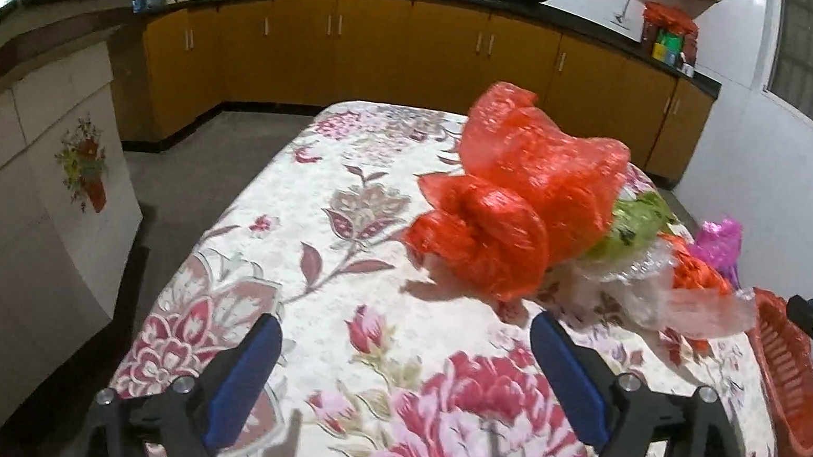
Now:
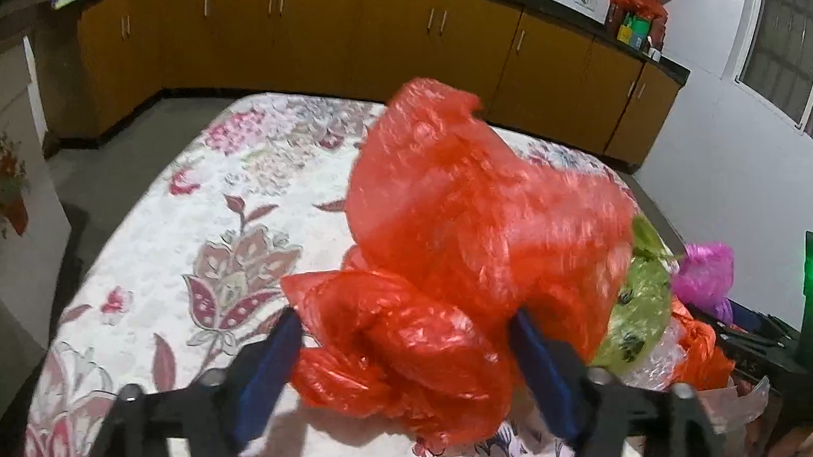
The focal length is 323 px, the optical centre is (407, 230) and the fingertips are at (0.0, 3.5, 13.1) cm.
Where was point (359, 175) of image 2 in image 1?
[466, 134]
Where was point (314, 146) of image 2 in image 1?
[405, 138]
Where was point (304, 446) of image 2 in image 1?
[420, 304]
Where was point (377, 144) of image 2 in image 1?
[474, 115]
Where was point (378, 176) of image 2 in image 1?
[478, 134]
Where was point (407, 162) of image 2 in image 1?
[495, 126]
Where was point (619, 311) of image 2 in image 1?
[618, 216]
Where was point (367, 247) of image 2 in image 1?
[470, 170]
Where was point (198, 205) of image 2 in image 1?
[324, 169]
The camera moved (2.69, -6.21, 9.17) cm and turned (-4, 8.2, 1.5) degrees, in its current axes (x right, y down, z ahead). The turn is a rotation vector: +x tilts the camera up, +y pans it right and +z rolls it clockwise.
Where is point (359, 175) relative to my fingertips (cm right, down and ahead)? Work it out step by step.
Match in image 1: (466, 134)
Lens distortion: too large to triangulate
Depth by eye ~ 12.4 cm
Right of the camera = (x - centre x) * depth / focal length = (359 - 407) * 12.4 / 323 = -1.8 cm
Down from the camera = (y - centre y) * depth / focal length = (175 - 230) * 12.4 / 323 = -2.1 cm
From the fingertips = (right, down, depth) - fingertips = (-1.8, -2.1, 12.4) - (0.0, 3.5, 13.1) = (-1.8, -5.6, -0.7) cm
If I closed now, would that point be between the fingertips? no
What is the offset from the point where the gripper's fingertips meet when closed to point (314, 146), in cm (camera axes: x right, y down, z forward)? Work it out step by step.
Match in image 1: (405, 138)
Lens distortion: too large to triangulate
Depth by eye ~ 28.9 cm
Right of the camera ~ -8.8 cm
Down from the camera ~ -8.0 cm
From the fingertips = (right, down, depth) - fingertips = (-8.8, -8.0, 28.9) - (0.0, 3.5, 13.1) = (-8.8, -11.5, 15.8) cm
If I closed now, would that point be between the fingertips? no
